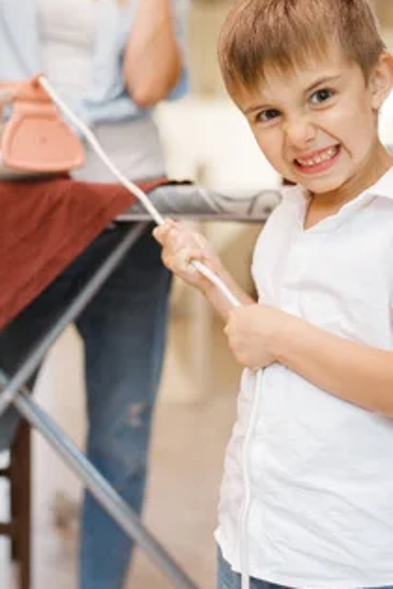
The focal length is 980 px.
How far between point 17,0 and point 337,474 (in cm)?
89

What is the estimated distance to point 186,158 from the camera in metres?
6.30

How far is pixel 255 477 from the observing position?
0.91m

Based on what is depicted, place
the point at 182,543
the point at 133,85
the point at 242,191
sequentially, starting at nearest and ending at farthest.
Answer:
the point at 242,191
the point at 133,85
the point at 182,543

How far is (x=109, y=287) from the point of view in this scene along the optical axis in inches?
57.4

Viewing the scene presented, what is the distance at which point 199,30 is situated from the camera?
6.37 m

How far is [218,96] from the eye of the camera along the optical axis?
630 cm

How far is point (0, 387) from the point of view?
4.17 ft

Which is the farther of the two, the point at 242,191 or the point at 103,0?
the point at 103,0

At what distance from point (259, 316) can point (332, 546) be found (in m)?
0.21

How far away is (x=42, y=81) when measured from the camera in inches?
48.1

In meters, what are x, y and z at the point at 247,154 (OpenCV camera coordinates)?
(0.33, -0.91, 6.35)

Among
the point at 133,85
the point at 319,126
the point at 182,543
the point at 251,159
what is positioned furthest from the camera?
the point at 251,159

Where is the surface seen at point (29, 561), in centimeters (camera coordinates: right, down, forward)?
(-29, 46, 169)

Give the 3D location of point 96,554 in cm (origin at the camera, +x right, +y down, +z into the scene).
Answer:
(-16, 40, 153)

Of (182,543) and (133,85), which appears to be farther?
(182,543)

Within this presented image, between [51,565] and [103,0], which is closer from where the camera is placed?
[103,0]

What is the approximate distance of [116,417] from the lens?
4.85 ft

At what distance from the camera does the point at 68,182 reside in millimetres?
1183

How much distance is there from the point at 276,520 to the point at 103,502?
46 cm

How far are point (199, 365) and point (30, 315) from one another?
2.33m

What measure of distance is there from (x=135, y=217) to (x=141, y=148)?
290mm

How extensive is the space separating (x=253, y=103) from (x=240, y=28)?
2.6 inches
